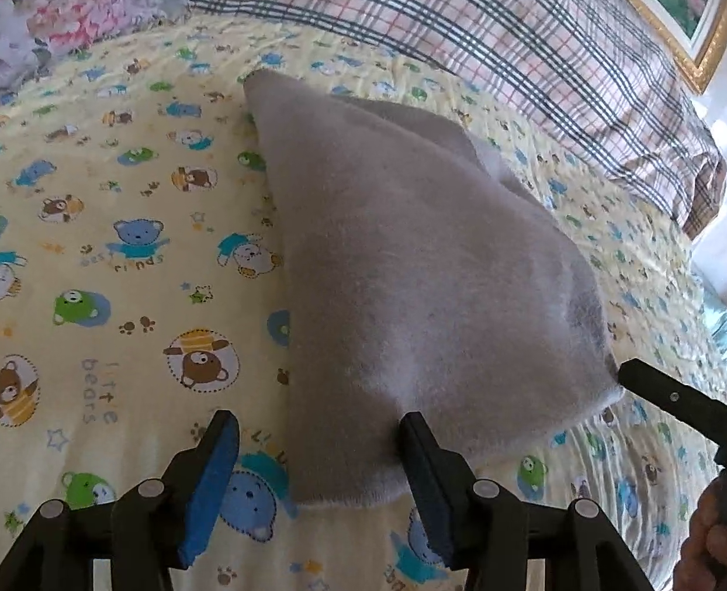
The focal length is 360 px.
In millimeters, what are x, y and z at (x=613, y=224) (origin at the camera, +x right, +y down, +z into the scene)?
(408, -122, 476)

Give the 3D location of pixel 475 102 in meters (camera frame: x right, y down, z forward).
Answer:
(0.173, -0.288, 0.465)

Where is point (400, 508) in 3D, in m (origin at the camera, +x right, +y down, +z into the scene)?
(0.017, 0.087, 0.130)

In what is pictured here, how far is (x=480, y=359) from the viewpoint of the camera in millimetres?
149

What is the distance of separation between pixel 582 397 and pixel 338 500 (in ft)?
0.520

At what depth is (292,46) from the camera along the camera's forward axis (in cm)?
38.7

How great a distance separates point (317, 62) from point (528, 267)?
356 mm

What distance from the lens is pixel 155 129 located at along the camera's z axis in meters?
0.229

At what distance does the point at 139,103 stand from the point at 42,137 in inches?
3.70

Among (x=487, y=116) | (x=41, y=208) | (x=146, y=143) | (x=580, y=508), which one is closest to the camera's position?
(x=580, y=508)

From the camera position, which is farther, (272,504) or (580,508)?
(272,504)

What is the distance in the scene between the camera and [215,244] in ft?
0.599

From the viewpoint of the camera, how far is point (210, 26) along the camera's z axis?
0.376 meters

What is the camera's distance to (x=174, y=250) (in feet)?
0.554

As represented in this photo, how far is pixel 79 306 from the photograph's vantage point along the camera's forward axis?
0.410 ft

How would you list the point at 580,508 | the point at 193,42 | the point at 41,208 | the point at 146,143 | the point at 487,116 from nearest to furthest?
the point at 580,508, the point at 41,208, the point at 146,143, the point at 193,42, the point at 487,116

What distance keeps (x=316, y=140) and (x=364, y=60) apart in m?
0.331

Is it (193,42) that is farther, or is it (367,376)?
(193,42)

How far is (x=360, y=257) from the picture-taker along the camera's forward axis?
0.141 m

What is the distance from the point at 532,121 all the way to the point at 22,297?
713 millimetres

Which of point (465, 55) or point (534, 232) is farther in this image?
point (465, 55)

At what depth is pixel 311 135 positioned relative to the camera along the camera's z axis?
189mm

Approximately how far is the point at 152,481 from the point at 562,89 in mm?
717
